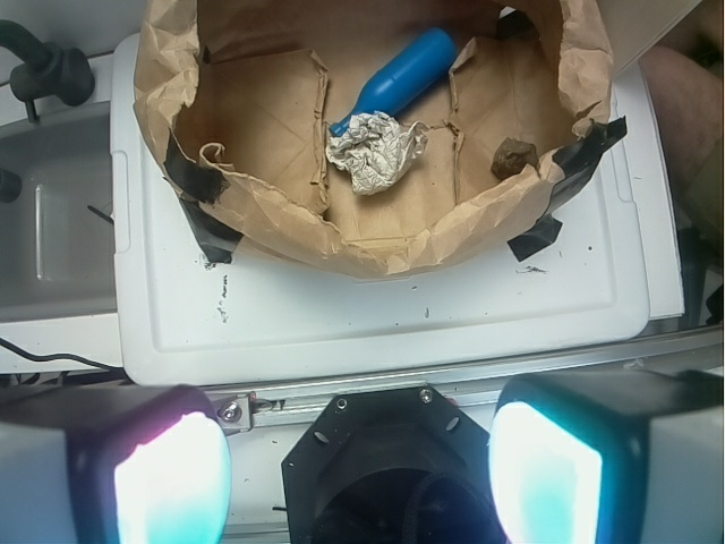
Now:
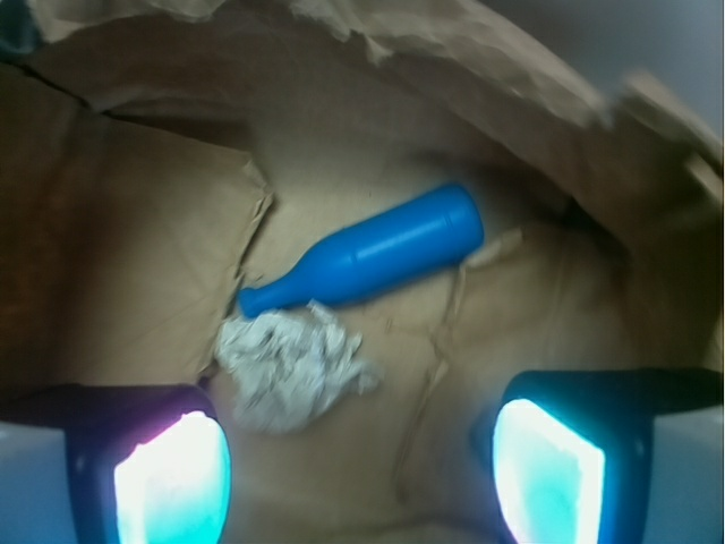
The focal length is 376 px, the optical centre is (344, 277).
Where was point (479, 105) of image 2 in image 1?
out of view
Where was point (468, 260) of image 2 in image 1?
[452, 66]
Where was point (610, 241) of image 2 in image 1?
[525, 34]
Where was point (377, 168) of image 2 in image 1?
[382, 43]
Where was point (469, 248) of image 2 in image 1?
[451, 60]
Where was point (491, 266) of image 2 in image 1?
[466, 70]
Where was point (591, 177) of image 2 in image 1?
out of view
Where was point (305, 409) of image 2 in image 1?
[392, 166]
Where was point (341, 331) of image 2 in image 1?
[396, 123]
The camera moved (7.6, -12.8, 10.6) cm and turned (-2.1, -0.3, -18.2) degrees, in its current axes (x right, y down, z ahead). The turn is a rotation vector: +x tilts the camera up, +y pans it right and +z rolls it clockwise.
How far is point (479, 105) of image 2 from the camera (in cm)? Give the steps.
Same point in image 1: out of view, so can't triangulate
Estimated depth ≈ 12.5 cm
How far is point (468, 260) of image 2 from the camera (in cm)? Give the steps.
Same point in image 1: (452, 66)
Lens distortion: small
Without the rotation = (452, 66) rotated by (2.1, 0.3, 18.2) degrees = (520, 93)
Shift in y = 93 - 260 = -167 px
Pixels from centre = 93 - 277 = -184 px
Depth = (focal length × move down - pixels from centre × move ahead) / shift = (376 × (-12.8) - (-184) × 10.6) / (-167) = (-4812.8 - (-1950.4)) / (-167) = -2862.4 / (-167) = 17.1 cm
